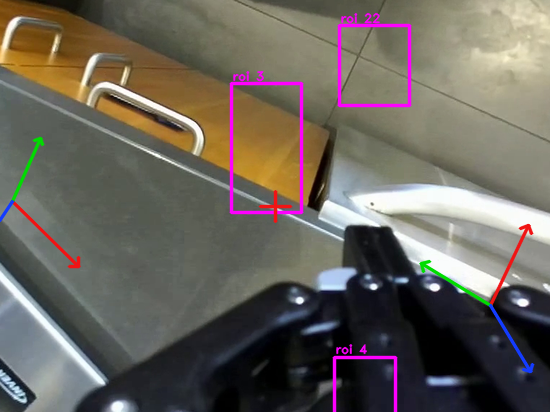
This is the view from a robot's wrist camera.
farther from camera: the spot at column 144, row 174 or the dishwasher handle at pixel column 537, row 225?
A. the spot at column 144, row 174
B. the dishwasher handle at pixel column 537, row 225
B.

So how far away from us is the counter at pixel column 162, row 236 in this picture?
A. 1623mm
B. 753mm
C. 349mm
C.

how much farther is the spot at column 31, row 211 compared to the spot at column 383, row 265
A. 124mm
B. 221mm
B.

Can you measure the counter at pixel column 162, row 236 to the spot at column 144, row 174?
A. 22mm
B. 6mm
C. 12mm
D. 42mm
D.

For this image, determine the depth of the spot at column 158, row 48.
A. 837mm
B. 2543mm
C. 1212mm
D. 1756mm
C.

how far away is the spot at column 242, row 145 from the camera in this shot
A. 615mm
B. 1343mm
A.

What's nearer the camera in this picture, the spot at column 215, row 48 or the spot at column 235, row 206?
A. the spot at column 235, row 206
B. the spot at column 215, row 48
A.

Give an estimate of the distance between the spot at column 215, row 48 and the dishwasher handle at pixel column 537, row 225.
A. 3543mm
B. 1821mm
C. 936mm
C.

